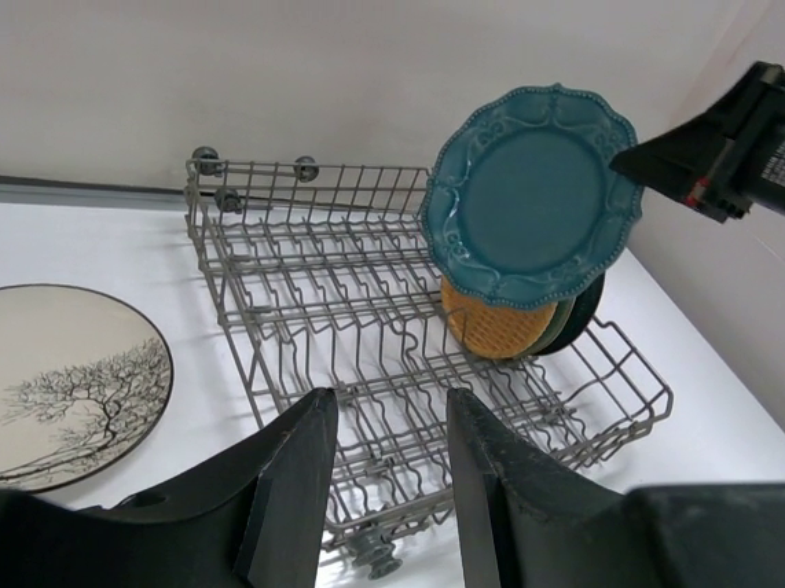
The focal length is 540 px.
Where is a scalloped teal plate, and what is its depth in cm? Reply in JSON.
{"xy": [529, 216], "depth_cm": 48.2}
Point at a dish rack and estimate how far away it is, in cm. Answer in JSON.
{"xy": [321, 275], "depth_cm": 66.0}
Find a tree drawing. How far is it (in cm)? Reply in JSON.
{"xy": [105, 404], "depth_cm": 45.2}
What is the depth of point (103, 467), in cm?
40.6
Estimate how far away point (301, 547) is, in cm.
10.4
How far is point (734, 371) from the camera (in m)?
0.87
